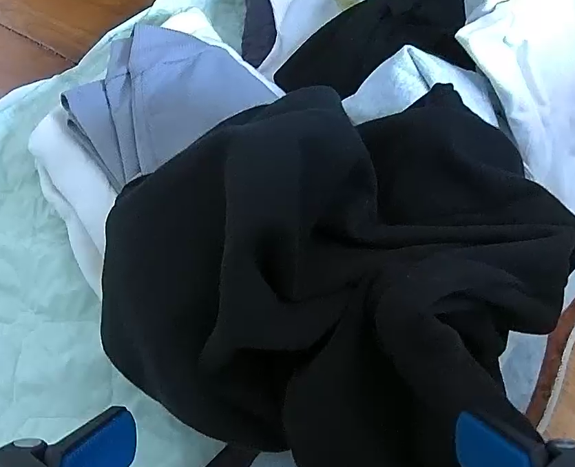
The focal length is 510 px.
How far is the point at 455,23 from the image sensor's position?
52.8 cm

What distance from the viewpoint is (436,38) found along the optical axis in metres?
0.527

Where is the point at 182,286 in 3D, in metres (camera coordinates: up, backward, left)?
(-0.030, -0.294, 0.061)

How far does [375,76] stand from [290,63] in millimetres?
180

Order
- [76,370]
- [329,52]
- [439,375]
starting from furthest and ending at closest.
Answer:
[329,52] → [76,370] → [439,375]

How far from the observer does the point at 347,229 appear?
0.334 m

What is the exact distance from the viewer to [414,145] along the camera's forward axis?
1.253 ft

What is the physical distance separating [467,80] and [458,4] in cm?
13.3

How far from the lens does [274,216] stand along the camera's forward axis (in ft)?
0.914

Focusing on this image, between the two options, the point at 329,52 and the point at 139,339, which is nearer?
the point at 139,339

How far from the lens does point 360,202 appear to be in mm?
340

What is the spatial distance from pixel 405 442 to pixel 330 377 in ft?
0.185

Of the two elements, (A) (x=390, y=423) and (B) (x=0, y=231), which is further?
(B) (x=0, y=231)

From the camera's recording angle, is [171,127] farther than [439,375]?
Yes

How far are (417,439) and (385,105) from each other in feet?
1.121

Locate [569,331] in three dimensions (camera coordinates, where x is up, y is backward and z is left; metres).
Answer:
(-0.101, -0.526, -0.326)

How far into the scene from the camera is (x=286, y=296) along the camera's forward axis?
0.294 meters

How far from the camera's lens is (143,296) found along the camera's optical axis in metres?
0.303

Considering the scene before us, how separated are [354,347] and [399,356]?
41mm

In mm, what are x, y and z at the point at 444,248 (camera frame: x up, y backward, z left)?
(-7, -316, -98)

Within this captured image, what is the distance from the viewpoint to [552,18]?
44.9cm

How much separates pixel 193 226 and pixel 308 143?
0.273 ft

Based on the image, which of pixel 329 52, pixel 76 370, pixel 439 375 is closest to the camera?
pixel 439 375
